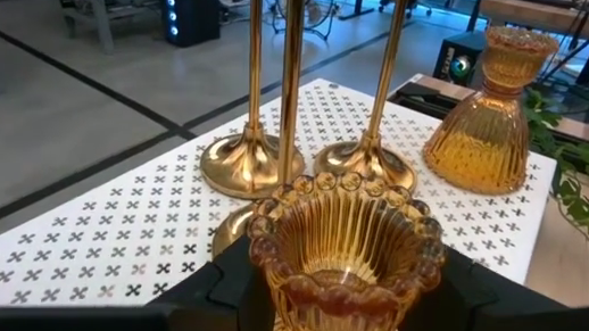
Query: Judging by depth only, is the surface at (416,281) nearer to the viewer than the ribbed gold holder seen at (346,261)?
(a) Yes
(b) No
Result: (a)
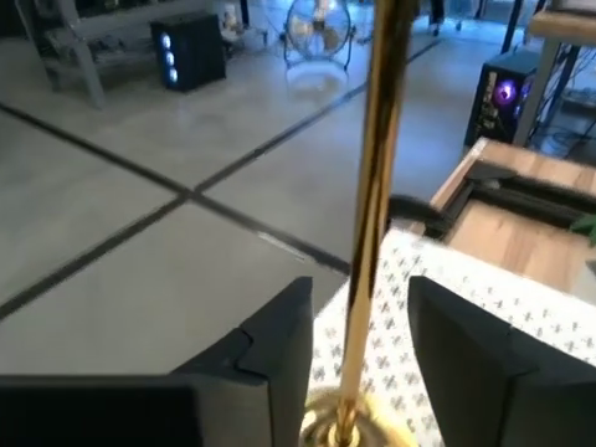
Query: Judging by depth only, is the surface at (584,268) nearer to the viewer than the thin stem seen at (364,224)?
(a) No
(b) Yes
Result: (a)
